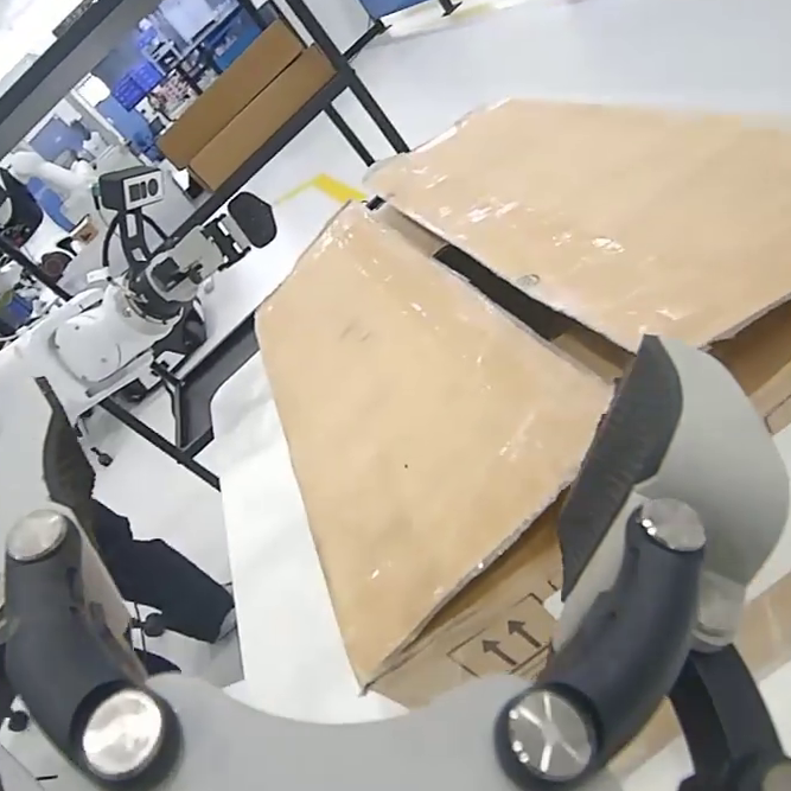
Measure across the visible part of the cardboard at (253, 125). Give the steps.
Real size ≈ 30.7 cm
Endpoints: (198, 179), (325, 56)
Apparent size = sqrt((325 - 198)^2 + (179 - 56)^2) = 177 px
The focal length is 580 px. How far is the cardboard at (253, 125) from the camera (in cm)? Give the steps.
Depth = focal length * real size / apparent size = 580 * 30.7 / 177 = 100.6 cm
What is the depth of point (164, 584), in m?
1.145
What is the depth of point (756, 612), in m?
0.215
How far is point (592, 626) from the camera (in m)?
0.064
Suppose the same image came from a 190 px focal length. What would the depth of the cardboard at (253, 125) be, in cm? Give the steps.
Depth = focal length * real size / apparent size = 190 * 30.7 / 177 = 33.0 cm
